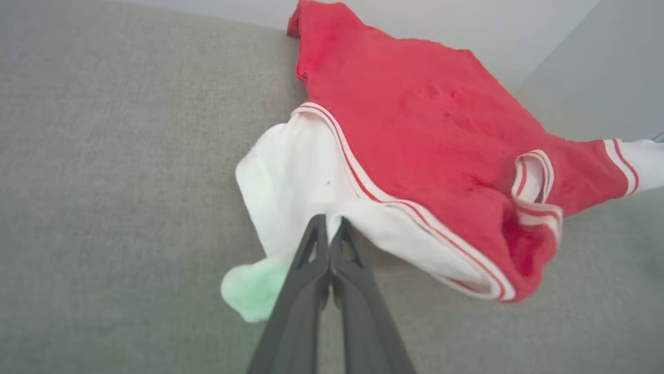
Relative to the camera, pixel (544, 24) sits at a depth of 58.6 cm.
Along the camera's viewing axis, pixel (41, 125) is 18.9 cm out.
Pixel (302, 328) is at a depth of 6.2 cm.
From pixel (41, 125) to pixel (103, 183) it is 6.9 cm.
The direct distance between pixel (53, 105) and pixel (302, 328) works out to 25.1 cm.
